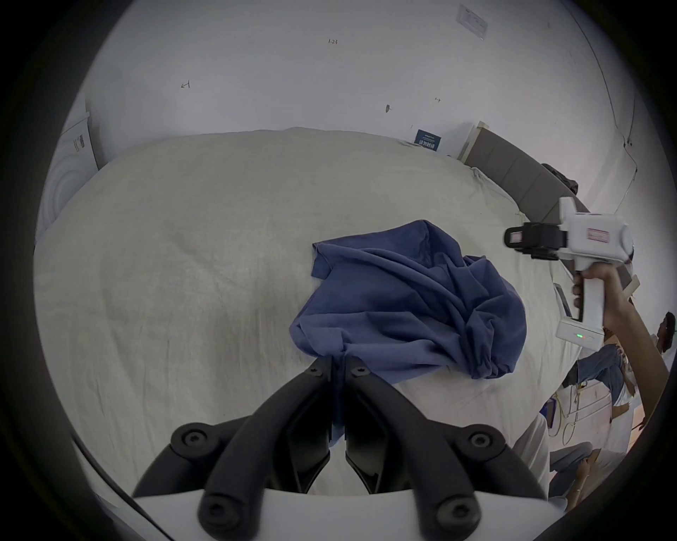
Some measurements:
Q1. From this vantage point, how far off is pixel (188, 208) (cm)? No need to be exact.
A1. Roughly 29 cm.

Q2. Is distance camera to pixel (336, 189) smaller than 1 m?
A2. yes

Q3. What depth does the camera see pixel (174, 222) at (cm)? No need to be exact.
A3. 26 cm or so.

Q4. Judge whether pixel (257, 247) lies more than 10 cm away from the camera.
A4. yes

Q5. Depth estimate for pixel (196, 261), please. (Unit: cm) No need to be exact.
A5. Pixel (196, 261) sits about 23 cm away.

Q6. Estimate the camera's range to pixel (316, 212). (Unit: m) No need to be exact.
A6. The depth is 0.35 m.

